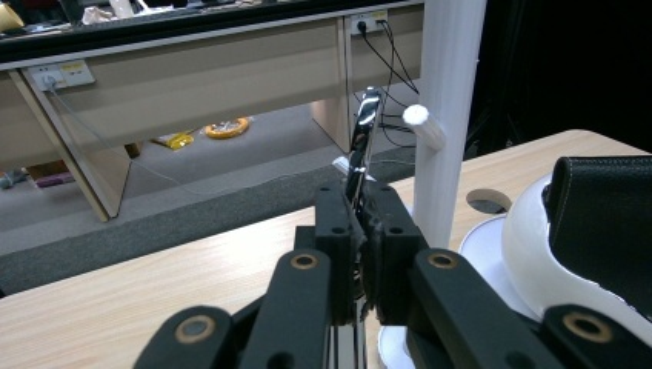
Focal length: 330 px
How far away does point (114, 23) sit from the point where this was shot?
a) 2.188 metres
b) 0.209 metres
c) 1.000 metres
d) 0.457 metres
c) 1.000 metres
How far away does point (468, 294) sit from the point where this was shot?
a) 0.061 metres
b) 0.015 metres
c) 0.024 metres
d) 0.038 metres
a) 0.061 metres
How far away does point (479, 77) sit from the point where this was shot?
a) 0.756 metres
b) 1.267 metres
b) 1.267 metres
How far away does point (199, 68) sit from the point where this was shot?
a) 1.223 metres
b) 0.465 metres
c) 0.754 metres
a) 1.223 metres
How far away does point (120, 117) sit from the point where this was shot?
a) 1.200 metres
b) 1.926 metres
a) 1.200 metres
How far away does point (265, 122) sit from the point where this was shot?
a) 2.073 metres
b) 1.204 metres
a) 2.073 metres
